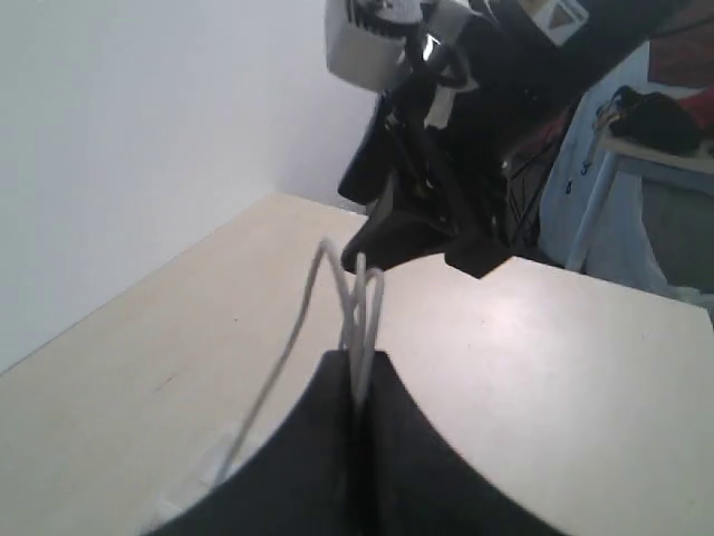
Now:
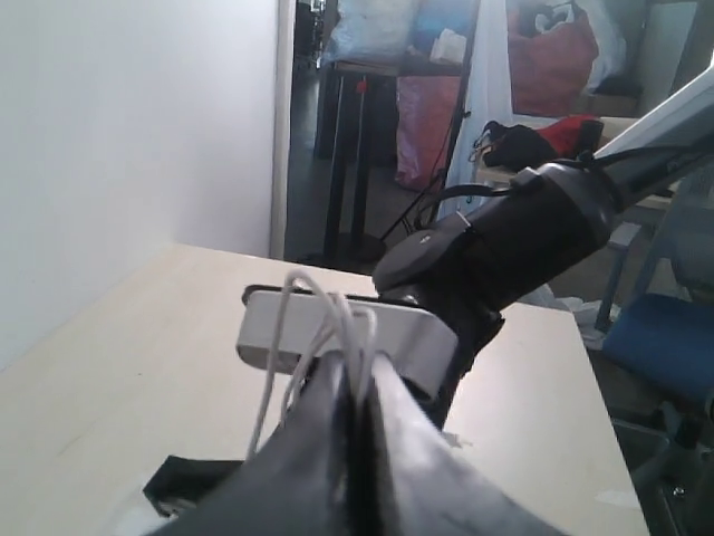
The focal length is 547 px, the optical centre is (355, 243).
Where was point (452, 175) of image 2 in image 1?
[567, 144]
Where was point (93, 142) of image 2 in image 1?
[208, 82]
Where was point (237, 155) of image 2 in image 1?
[344, 107]
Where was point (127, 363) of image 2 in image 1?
[226, 307]
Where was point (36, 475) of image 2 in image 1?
[134, 407]
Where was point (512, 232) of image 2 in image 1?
moved
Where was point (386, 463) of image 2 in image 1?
on the gripper
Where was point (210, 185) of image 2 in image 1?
[315, 136]
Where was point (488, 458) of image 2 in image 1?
[598, 461]
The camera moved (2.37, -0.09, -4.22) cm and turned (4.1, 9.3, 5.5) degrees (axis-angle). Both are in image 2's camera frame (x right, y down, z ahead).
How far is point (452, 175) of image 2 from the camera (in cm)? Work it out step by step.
Same point in image 1: (567, 144)
Lens distortion: small
Without the rotation = (567, 144) rotated by (-4.1, -9.3, -5.5) degrees = (461, 173)
Shift in x = 461 − 452 = 9 px, too small to triangulate
Depth ≈ 240.0 cm
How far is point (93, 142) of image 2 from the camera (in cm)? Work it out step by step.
Same point in image 1: (208, 82)
Lens distortion: small
Without the rotation = (208, 82) rotated by (-4.1, -9.3, -5.5) degrees = (97, 135)
Shift in y = 135 − 142 = -7 px, too small to triangulate
Depth ≈ 73.3 cm
